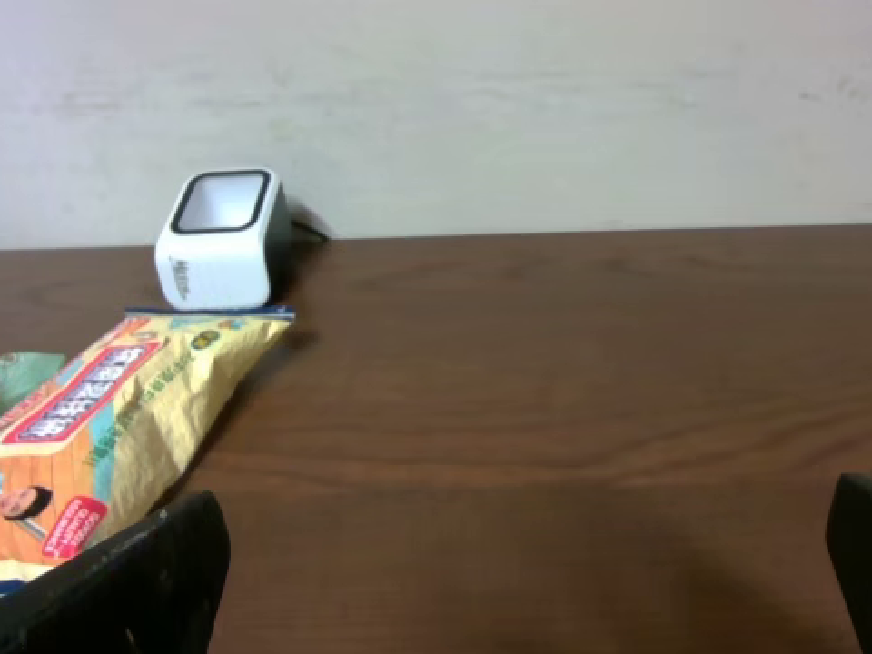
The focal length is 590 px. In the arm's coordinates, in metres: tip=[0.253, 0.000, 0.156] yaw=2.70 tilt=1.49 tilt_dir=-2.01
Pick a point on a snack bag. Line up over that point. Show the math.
Snack bag: pixel (88, 436)
Spot straight below the gripper: below the picture
Gap right in the picture ≈ -0.221 m
Gap up in the picture ≈ 0.162 m
Picture right, in the arm's axes = (cos(yaw), sin(yaw)) = (cos(2.70), sin(2.70)) = (-0.904, 0.427)
Picture up, in the arm's axes = (-sin(yaw), cos(yaw)) = (-0.427, -0.904)
Move = gap right * picture right + gap up * picture up = -0.221 * (-0.904, 0.427) + 0.162 * (-0.427, -0.904) = (0.131, -0.241) m
Goal = tip + move = (0.253, 0.000) + (0.131, -0.241) = (0.384, -0.241) m
Length of the move = sqrt(0.131^2 + (-0.241)^2) = 0.274 m
Lined up to begin with (within 0.02 m)? 0.274 >= 0.02, so no
